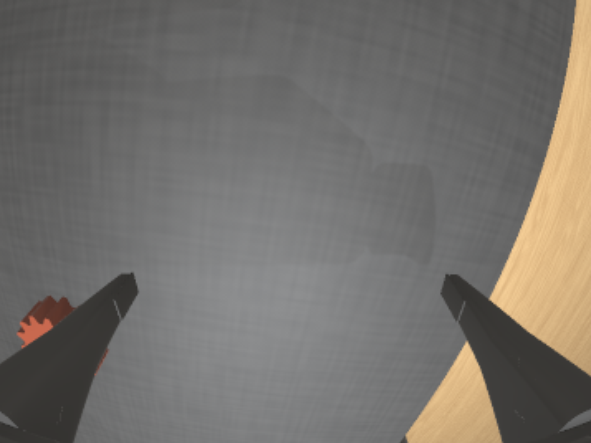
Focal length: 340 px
- How far apart are the surface at (163,185) and the surface at (194,390) in real space, point to point?
[A] 9.4 cm
[B] 4.7 cm
- A
- Report the point-to-point distance between the surface at (323,384) and the surface at (441,215).
[A] 8.6 cm
[B] 2.6 cm
[C] 4.7 cm
[D] 15.6 cm
- A
- Roughly how much farther back than the surface at (163,185) is the surface at (194,390)?
[A] 3.6 cm
[B] 1.7 cm
- A
- am i right that the surface at (441,215) is further from camera than the surface at (451,407)
[A] No
[B] Yes
- A
- What's the camera depth reading for the surface at (267,28)?
[A] 8.4 cm
[B] 18.5 cm
[C] 3.9 cm
[D] 1.8 cm
- A
